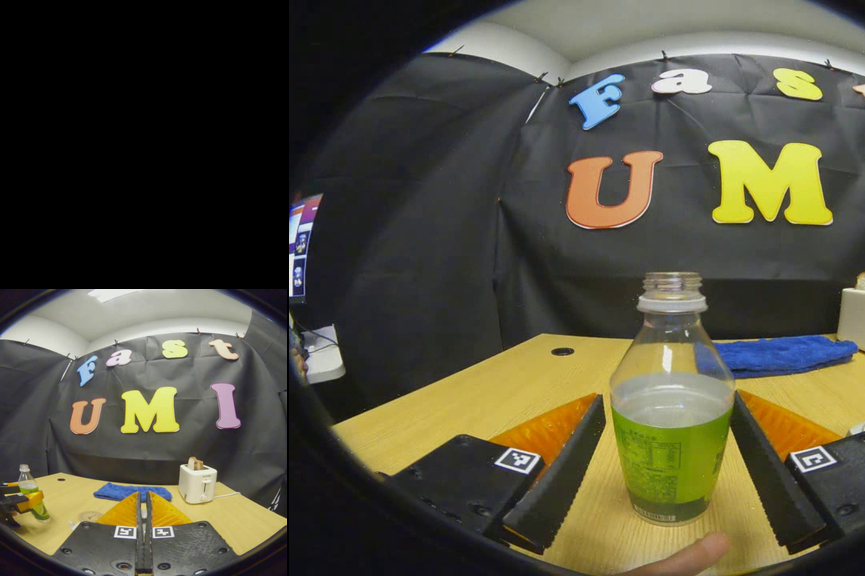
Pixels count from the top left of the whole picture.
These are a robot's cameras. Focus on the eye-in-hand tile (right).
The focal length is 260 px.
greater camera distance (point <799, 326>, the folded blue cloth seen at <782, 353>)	Point <799, 326>.
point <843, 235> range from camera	35.7 cm.
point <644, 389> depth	10.1 cm.
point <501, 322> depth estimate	77.1 cm.
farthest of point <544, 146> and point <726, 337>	Point <544, 146>.
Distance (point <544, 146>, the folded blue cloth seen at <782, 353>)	96.8 cm.
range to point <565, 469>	7.9 cm.
